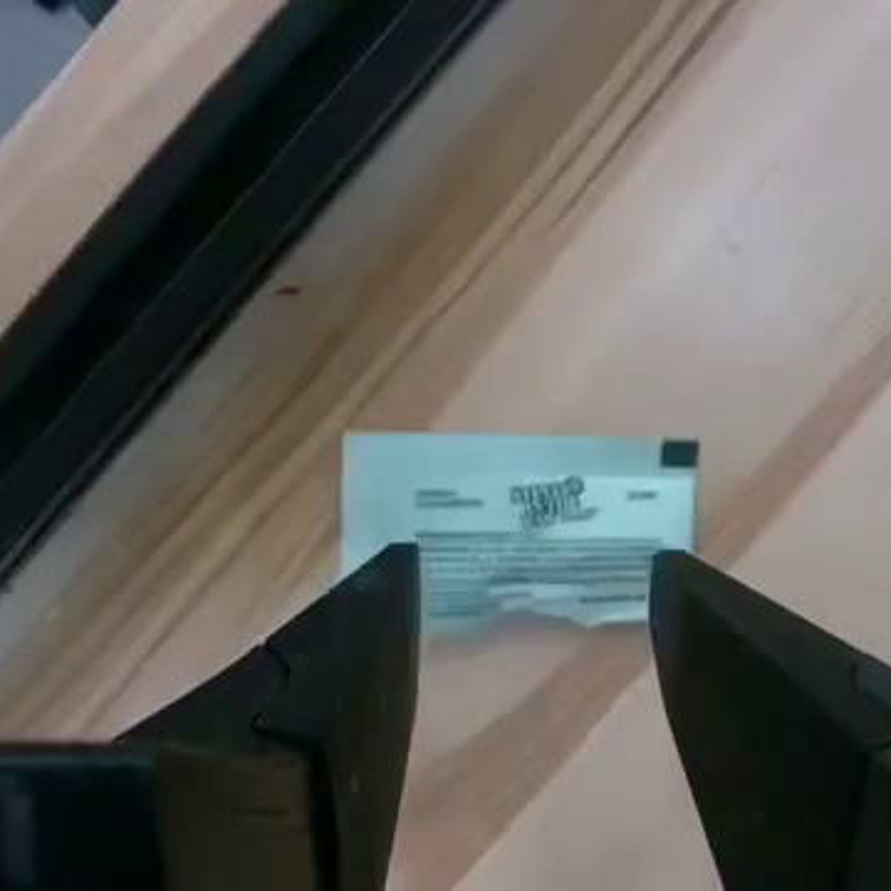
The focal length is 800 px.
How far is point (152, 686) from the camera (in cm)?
14.4
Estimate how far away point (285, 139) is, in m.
0.14
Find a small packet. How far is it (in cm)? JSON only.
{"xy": [543, 516], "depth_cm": 14.7}
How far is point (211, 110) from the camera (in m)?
0.13
